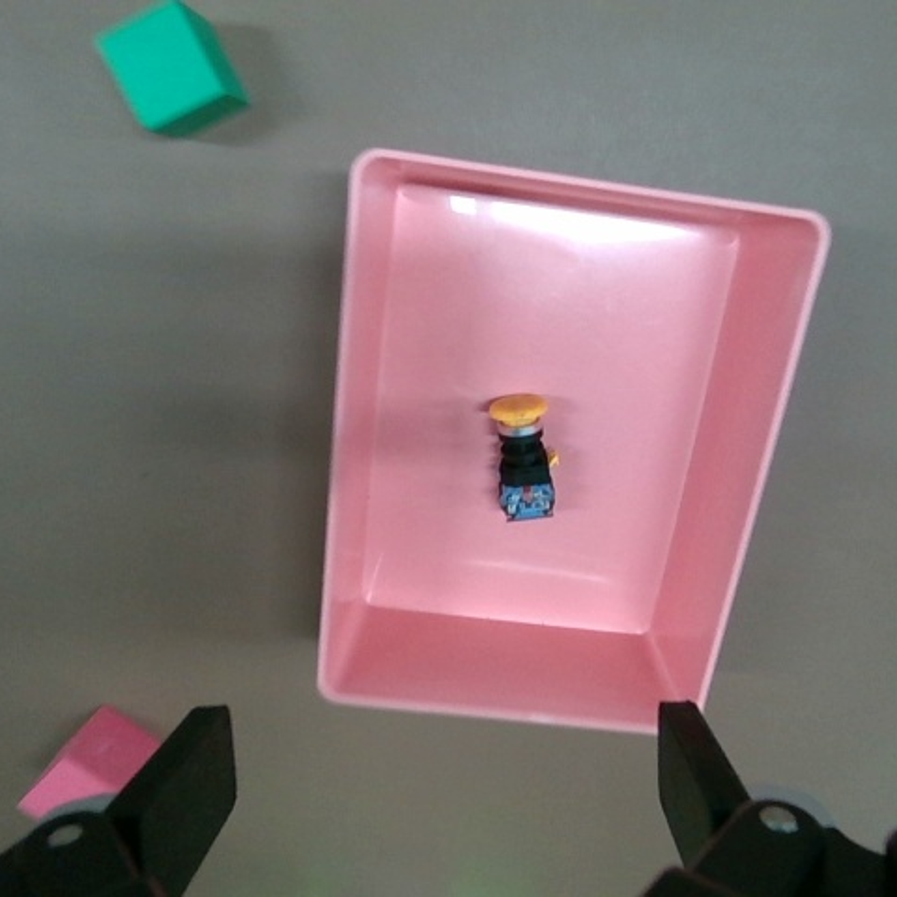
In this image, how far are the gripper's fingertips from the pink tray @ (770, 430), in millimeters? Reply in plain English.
Close to 291mm.
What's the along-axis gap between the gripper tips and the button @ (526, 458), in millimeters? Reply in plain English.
309mm.
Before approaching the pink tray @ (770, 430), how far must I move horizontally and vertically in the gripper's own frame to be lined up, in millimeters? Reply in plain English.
Move the gripper 164mm to the right and 44mm up.
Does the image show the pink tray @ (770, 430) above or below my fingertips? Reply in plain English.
The pink tray @ (770, 430) appears above the fingertips in the image.
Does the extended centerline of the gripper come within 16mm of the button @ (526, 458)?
Nope
